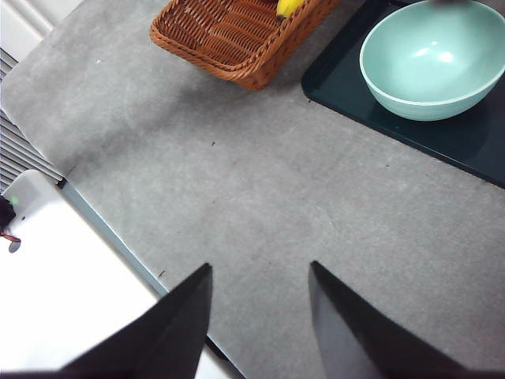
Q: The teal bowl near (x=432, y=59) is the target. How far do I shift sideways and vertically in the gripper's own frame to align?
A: Right: 18 cm, up: 6 cm
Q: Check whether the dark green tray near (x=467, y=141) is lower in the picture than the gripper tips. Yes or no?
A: No
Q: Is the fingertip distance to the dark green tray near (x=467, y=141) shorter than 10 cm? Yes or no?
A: No
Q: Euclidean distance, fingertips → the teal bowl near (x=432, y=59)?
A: 34 cm
